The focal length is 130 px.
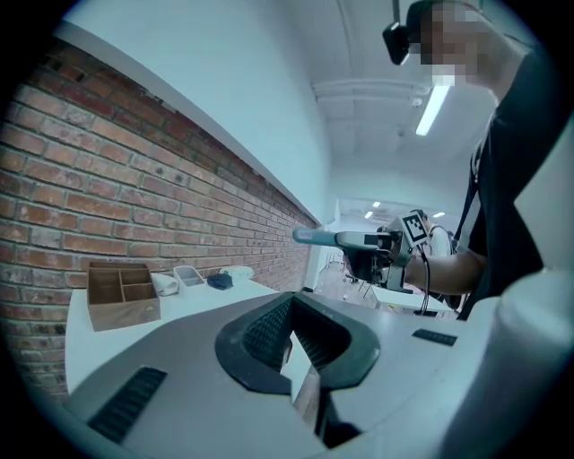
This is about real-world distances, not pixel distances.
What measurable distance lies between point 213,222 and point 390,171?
10.254 ft

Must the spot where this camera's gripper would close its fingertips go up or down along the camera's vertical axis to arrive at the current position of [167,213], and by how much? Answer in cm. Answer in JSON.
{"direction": "up", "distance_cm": 10.8}

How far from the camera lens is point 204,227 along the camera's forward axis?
1.916 feet

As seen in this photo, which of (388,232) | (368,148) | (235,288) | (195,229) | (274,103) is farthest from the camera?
(368,148)

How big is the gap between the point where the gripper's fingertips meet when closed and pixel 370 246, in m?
0.19

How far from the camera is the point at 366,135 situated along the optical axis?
2.07m

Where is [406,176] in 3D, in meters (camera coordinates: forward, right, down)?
(2.090, 2.357, -1.032)

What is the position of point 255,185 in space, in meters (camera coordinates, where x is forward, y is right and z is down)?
(0.875, -0.222, -0.288)

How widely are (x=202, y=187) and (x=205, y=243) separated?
26.6 centimetres

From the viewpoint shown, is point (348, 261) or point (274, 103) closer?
point (348, 261)

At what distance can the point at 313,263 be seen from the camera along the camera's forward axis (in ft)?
8.50

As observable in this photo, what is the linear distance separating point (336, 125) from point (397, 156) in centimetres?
151.1

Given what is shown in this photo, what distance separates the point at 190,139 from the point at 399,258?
77.9 cm

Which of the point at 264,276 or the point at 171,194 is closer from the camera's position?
the point at 171,194

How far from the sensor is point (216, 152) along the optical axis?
56.5 centimetres

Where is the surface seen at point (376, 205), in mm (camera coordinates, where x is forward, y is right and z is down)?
(4639, 3376, -851)

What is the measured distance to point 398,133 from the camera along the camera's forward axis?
4.859ft

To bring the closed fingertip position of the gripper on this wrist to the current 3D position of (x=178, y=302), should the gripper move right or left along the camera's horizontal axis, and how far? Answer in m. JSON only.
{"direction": "left", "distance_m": 0.382}

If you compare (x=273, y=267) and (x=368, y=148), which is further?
(x=368, y=148)

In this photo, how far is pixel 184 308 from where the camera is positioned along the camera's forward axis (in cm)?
33.9

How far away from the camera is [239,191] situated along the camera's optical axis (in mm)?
759

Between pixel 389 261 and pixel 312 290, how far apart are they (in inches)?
102.68

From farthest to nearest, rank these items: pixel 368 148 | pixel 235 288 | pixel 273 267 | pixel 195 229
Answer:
1. pixel 368 148
2. pixel 273 267
3. pixel 235 288
4. pixel 195 229

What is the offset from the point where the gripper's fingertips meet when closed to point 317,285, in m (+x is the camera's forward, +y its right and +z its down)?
(2.878, 0.686, 1.299)

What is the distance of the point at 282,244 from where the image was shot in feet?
4.58

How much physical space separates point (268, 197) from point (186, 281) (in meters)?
0.80

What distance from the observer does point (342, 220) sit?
5.93m
